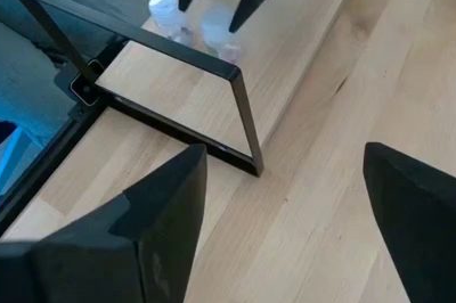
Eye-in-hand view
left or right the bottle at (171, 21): left
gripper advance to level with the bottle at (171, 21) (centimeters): 27.4
